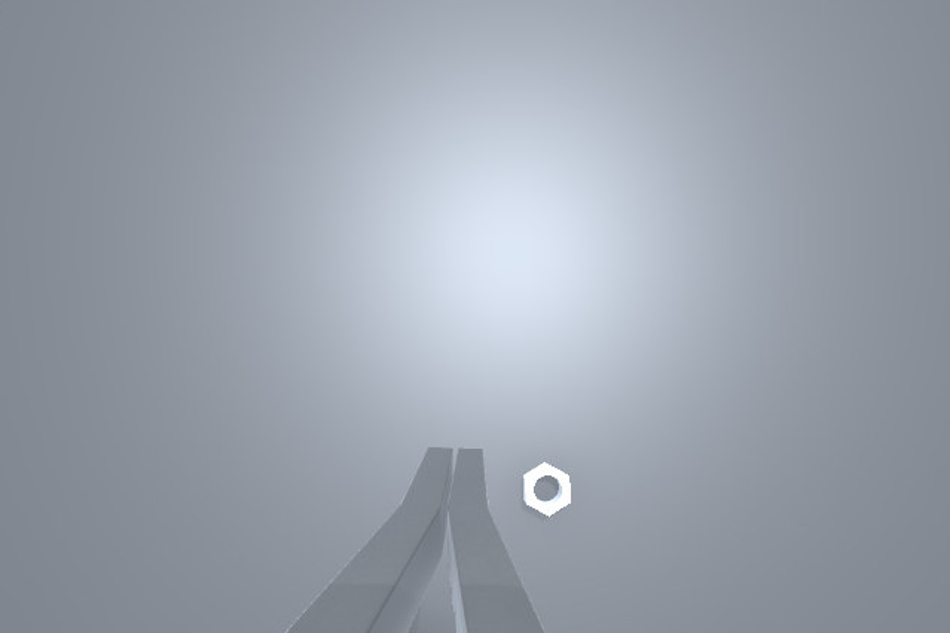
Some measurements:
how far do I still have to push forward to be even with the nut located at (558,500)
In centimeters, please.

11.1

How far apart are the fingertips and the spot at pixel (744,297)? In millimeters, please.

205

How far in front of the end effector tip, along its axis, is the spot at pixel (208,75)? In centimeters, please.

19.6

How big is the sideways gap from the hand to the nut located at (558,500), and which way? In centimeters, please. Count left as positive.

-3.3

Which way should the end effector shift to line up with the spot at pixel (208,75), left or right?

left

